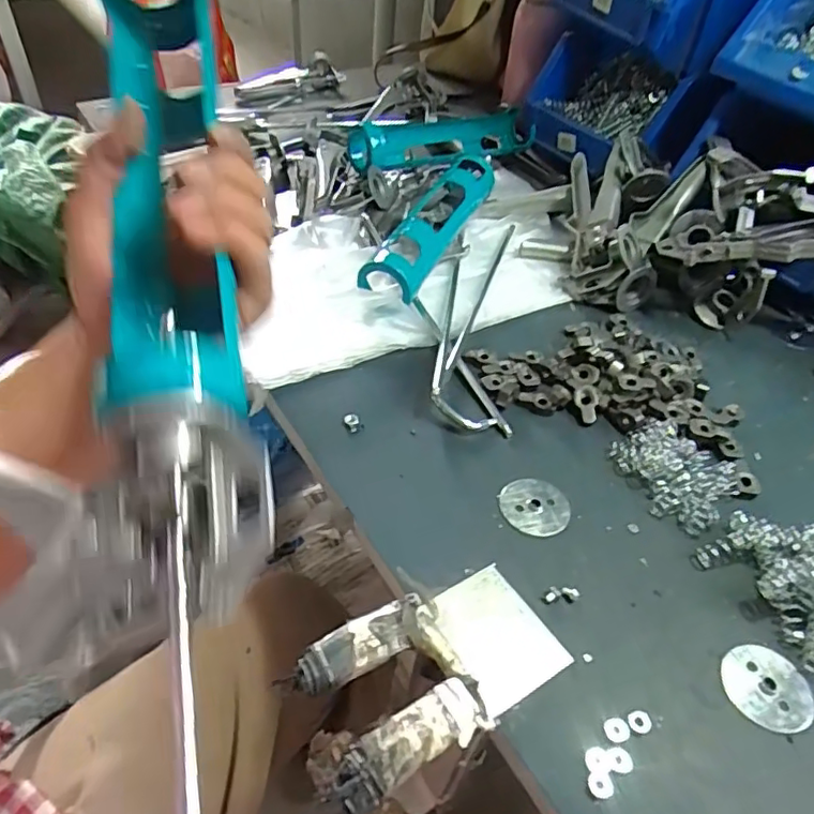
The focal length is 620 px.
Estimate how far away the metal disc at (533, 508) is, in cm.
41.7
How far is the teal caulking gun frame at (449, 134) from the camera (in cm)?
72.5
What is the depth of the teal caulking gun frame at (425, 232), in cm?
61.9
